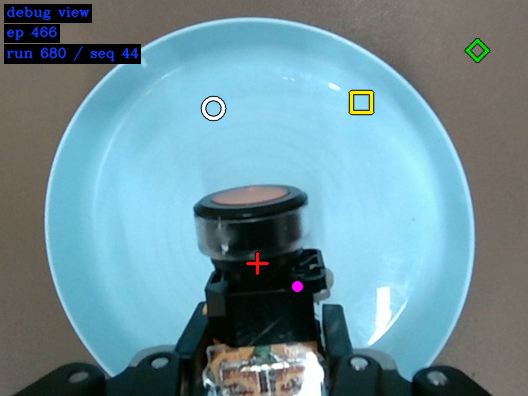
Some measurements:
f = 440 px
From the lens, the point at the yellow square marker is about 18.5 centimetres away.
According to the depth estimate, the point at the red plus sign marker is 13.1 centimetres from the camera.
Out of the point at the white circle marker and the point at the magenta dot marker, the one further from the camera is the point at the white circle marker.
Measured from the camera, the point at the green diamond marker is 17.8 centimetres away.
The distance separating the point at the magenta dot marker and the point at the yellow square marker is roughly 9.1 centimetres.
